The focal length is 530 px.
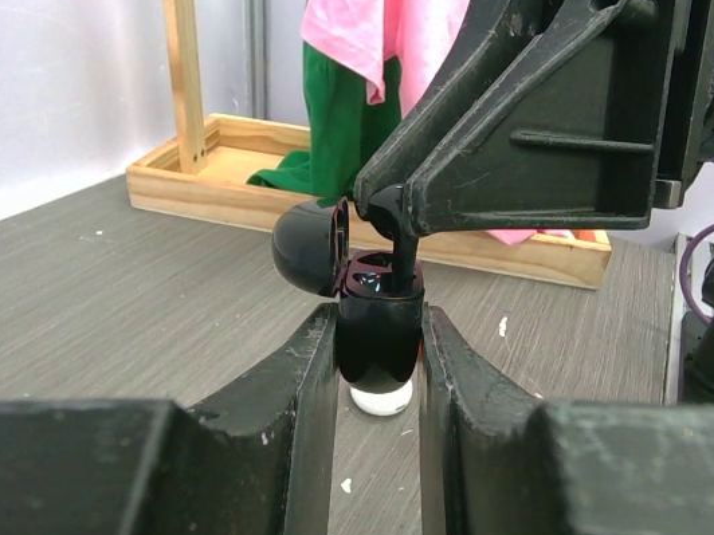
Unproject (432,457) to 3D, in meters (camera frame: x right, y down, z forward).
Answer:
(0.013, 0.033, 0.093)

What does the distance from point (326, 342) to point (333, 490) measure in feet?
0.919

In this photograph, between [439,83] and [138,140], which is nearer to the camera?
[439,83]

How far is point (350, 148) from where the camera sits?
1.946ft

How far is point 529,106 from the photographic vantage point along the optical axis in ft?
0.443

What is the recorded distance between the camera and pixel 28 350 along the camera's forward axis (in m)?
0.445

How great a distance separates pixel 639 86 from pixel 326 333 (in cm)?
11.4

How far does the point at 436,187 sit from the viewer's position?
0.405 feet

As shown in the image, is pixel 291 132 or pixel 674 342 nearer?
pixel 674 342

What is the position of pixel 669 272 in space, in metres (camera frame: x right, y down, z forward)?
(0.383, 0.007, 0.625)

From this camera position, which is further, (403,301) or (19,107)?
(19,107)

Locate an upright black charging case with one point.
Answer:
(379, 354)

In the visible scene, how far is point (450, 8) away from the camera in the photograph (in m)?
0.463

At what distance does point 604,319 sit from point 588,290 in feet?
0.172

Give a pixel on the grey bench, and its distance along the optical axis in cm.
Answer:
[106, 286], 52.4 cm

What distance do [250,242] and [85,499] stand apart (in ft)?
1.944

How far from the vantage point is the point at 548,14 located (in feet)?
0.540

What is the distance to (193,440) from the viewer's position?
0.141 ft

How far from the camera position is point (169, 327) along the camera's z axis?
482mm
